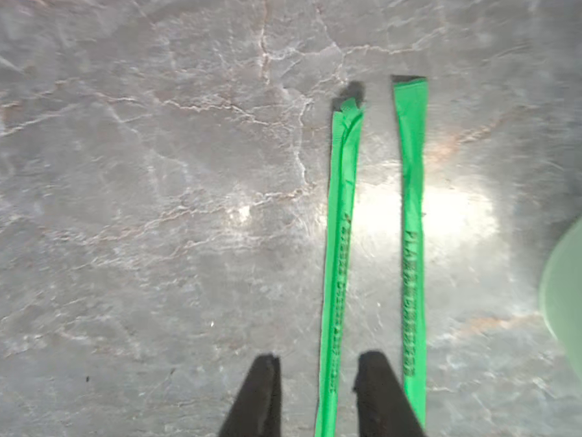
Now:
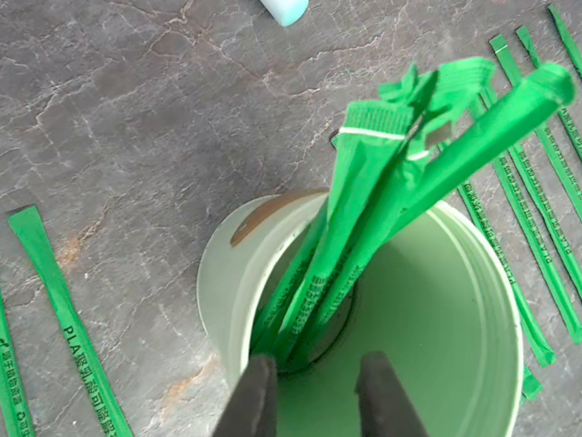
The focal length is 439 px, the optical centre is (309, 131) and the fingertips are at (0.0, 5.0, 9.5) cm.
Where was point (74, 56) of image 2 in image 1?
out of view
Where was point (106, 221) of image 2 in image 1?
[497, 131]
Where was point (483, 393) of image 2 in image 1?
out of view
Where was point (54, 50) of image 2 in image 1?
out of view
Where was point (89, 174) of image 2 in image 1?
[505, 63]
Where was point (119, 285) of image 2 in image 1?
[475, 207]
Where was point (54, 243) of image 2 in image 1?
[428, 133]
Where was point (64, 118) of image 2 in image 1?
out of view
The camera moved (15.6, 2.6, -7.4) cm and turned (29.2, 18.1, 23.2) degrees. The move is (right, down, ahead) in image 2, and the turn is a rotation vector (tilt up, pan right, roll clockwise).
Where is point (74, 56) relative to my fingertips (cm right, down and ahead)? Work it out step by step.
Same point in image 1: out of view, so can't triangulate
Depth ≈ 27.0 cm
Right of the camera ≈ -14.5 cm
Down from the camera ≈ -4.3 cm
From the fingertips = (right, down, depth) - fingertips = (-14.5, -4.3, 27.0) - (0.0, 5.0, 9.5) = (-14.5, -9.3, 17.5) cm
Between the fingers? no
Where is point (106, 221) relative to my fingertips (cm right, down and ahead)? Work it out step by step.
Same point in image 1: (497, 131)
Lens distortion: small
Corrected for the turn = (497, 131) rotated by (-29.2, -18.1, -23.2) degrees = (390, 308)
Disparity in x = 390 - 106 = 284 px
Pixels from centre = 390 - 309 = 81 px
Depth = (focal length * move right - pixels from centre * move ahead) / disparity = (439 * 15.6 - 81 * (-7.4)) / 284 = (6848.4 - (-599.4)) / 284 = 7447.8 / 284 = 26.2 cm
Right of the camera ≈ -12.2 cm
Down from the camera ≈ 5.0 cm
From the fingertips = (right, down, depth) - fingertips = (-12.2, 5.0, 26.2) - (0.0, 5.0, 9.5) = (-12.2, 0.0, 16.7) cm
Between the fingers? no
